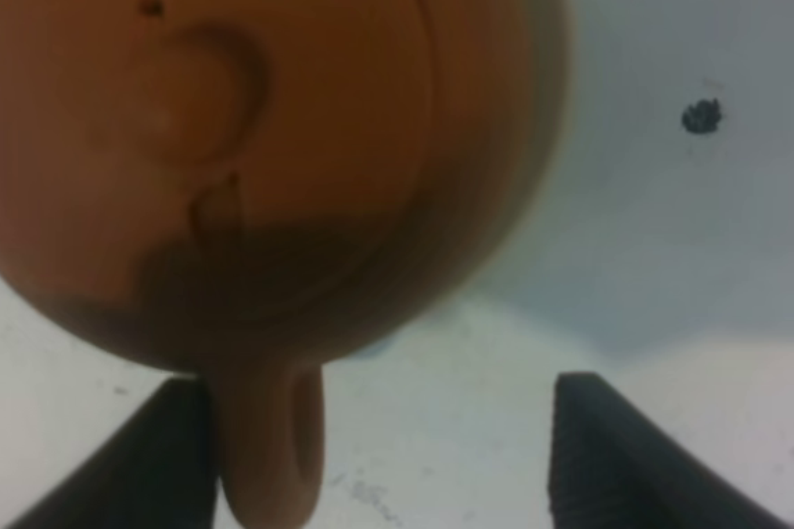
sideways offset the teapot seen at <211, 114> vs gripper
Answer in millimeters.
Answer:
Left: 19 mm
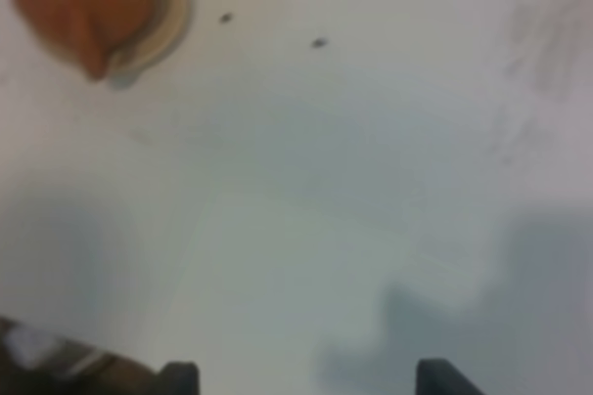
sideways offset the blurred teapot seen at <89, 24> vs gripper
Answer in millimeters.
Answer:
Left: 108 mm
